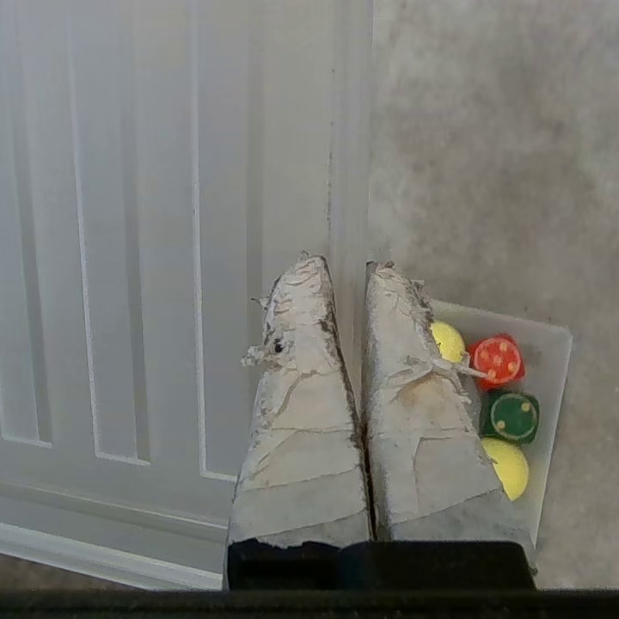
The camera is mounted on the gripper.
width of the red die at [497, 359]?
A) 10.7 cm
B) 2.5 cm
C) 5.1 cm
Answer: C)
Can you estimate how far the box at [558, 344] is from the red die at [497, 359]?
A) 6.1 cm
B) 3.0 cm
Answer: A)
